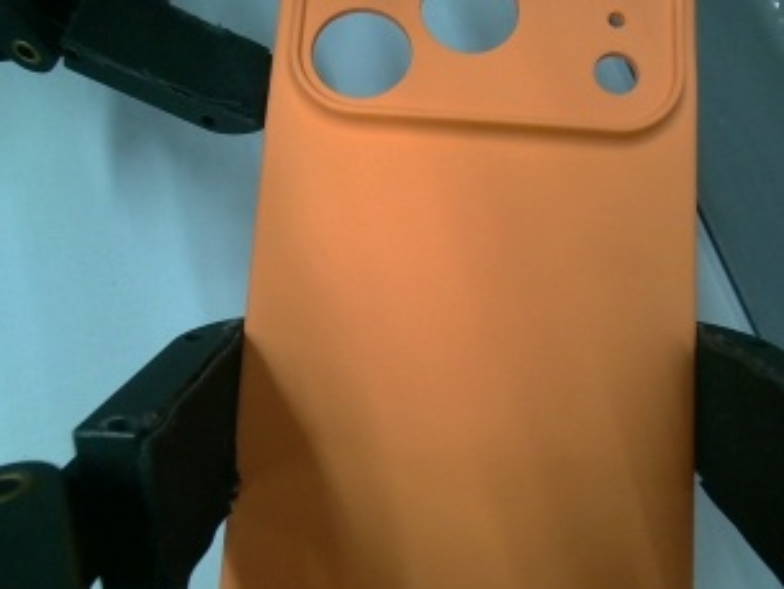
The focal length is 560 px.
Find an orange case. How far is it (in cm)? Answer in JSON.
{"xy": [466, 412], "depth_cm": 8.0}
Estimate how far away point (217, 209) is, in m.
0.15
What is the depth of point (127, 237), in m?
0.15
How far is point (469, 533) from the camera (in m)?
0.08
